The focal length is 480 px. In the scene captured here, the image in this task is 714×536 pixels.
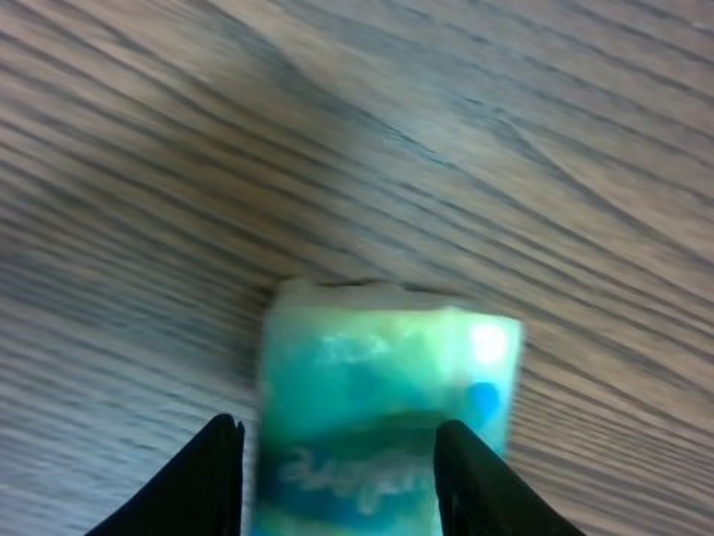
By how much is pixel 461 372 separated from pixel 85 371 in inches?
3.39

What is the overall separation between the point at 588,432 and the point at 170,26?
0.145 meters

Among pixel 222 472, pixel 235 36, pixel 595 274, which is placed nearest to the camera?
pixel 222 472

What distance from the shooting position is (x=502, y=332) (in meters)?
0.115

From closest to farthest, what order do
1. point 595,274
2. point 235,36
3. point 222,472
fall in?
point 222,472, point 235,36, point 595,274

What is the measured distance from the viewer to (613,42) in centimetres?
11.5

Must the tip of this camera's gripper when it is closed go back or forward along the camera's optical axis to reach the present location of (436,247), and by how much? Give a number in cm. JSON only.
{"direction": "forward", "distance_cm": 2.3}

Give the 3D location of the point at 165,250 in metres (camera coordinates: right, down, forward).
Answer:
(-0.044, -0.004, 0.110)

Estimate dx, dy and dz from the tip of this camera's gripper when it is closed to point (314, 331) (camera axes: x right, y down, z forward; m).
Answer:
(-0.008, -0.022, 0.003)

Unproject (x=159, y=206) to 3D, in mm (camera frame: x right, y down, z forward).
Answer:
(-44, -14, 108)

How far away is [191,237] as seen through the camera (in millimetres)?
110

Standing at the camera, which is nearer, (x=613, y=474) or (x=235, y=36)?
(x=235, y=36)

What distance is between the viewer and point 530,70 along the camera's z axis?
0.374ft

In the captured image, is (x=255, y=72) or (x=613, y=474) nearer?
(x=255, y=72)

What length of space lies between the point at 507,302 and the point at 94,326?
10.0 cm

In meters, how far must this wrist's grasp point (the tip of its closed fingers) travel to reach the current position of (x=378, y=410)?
0.008

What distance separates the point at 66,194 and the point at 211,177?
0.104 feet

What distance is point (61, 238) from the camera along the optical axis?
0.106 meters

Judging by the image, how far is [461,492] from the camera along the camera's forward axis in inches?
3.02

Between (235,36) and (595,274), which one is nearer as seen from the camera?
(235,36)

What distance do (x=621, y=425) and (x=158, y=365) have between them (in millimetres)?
123

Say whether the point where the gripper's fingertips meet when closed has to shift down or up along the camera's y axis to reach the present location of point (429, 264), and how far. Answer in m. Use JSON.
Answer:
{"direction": "up", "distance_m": 0.035}

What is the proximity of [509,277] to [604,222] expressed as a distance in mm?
28

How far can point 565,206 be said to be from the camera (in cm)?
12.0

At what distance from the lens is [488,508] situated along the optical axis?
0.209 ft

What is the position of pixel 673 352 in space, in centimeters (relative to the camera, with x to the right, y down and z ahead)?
(8.6, 2.3, 13.1)

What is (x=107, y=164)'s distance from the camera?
0.344 ft
